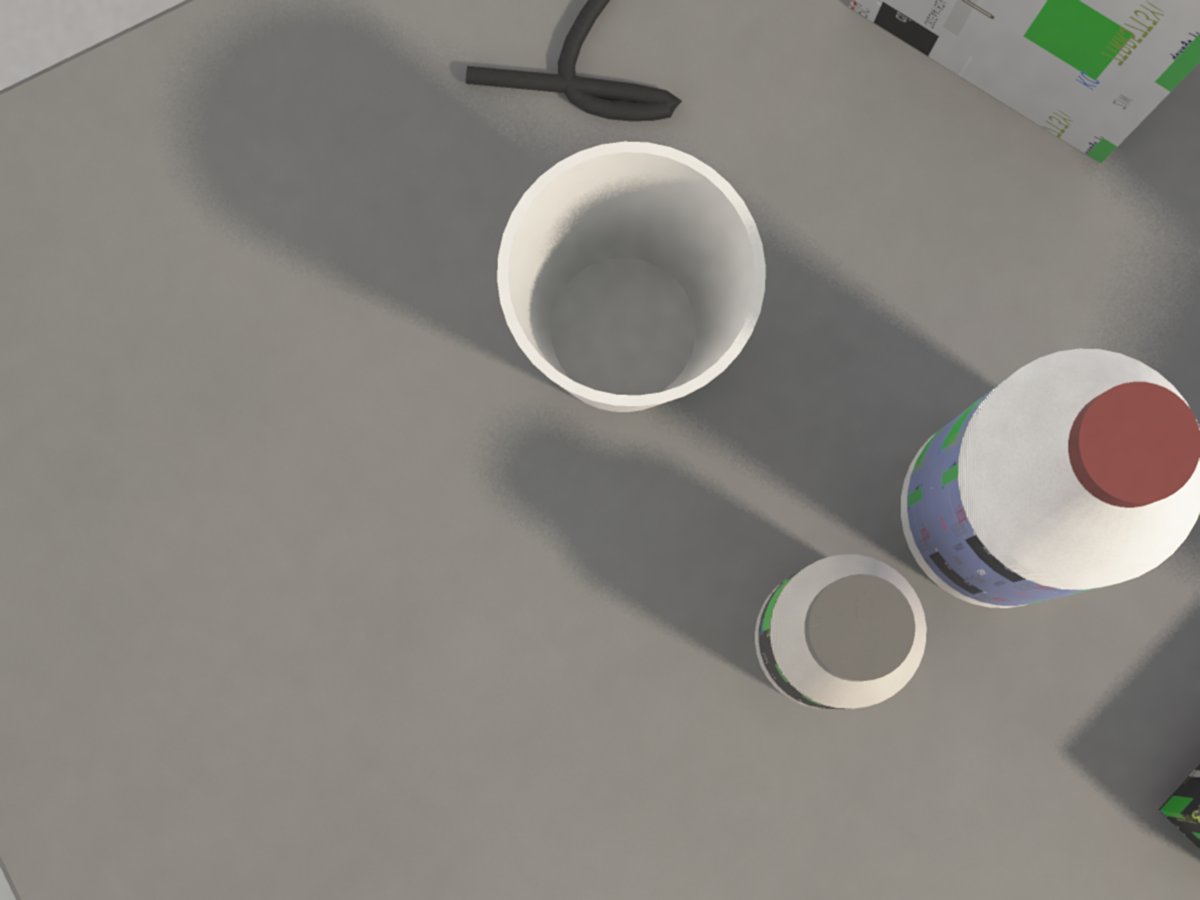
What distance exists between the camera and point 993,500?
0.63 m

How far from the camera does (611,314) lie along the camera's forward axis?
0.77 meters

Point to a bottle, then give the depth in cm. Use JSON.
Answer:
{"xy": [1055, 482], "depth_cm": 61.0}

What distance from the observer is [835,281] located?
78.1cm

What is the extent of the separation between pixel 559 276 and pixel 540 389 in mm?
39

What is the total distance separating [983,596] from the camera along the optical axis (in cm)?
73.7

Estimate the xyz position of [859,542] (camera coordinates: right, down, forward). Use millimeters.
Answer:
(84, 30, 772)

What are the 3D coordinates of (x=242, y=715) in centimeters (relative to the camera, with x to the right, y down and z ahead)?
(-11.4, 8.5, 76.3)

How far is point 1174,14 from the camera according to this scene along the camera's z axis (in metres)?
0.64

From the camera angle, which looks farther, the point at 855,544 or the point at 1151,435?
the point at 855,544

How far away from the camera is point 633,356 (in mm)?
773

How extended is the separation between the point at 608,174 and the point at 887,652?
160 mm

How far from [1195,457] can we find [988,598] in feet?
0.53

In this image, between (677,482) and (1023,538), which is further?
(677,482)

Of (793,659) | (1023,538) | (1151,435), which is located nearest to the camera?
(1151,435)

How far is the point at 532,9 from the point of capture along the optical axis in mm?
789

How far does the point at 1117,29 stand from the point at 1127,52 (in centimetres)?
1.3

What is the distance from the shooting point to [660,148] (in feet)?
2.23
